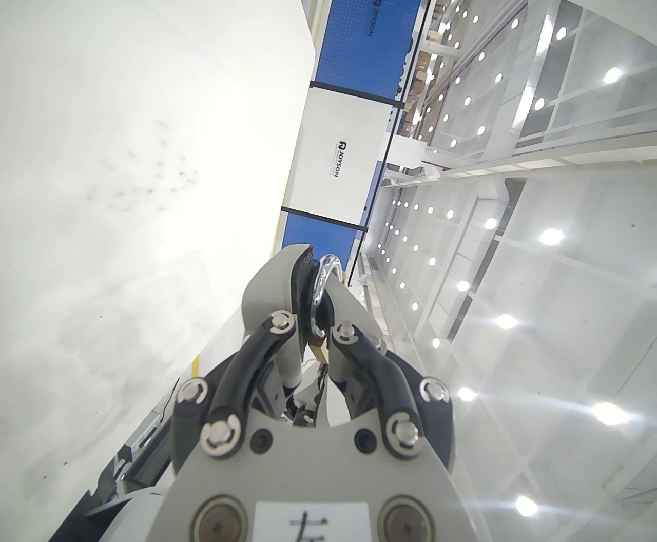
(1) Point (x=563, y=478) or point (x=485, y=456), farther from camera? Tell me briefly.
Solution: Point (x=485, y=456), by depth.
(2) Which is farther out, point (x=196, y=192) or point (x=431, y=161)? Tell me briefly.
Solution: Farther: point (x=431, y=161)
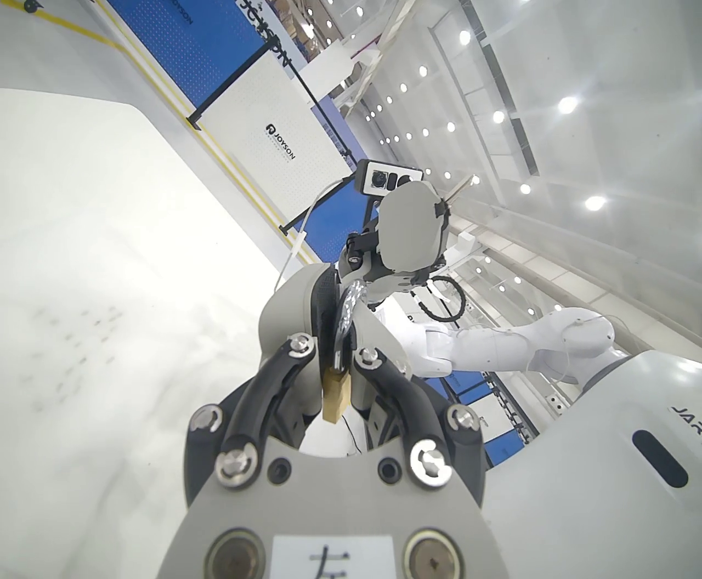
(3) Point (x=485, y=158) or point (x=321, y=324), farther from camera? Tell me briefly.
Solution: Point (x=485, y=158), by depth.
(4) Which is farther out, point (x=605, y=526) or point (x=265, y=238)? Tell me briefly.
Solution: Farther: point (x=265, y=238)
